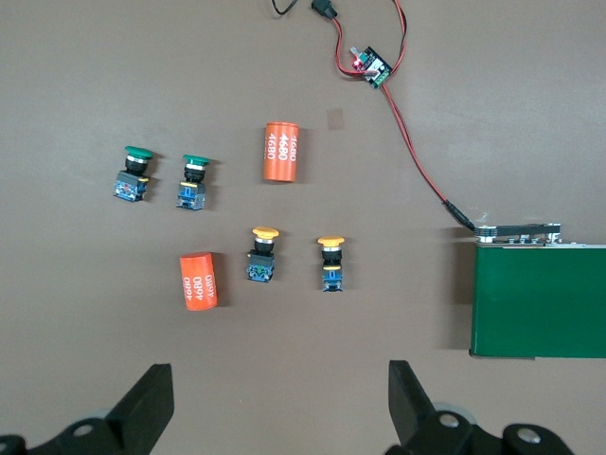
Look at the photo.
[INFO] the small circuit board z-depth: 51.4 cm
[INFO] longest side of the orange cylinder seen at (x=280, y=135): 7.9 cm
[INFO] the orange cylinder seen at (x=280, y=135) width, estimated: 4.5 cm
[INFO] range to the orange cylinder seen at (x=280, y=135): 50.3 cm
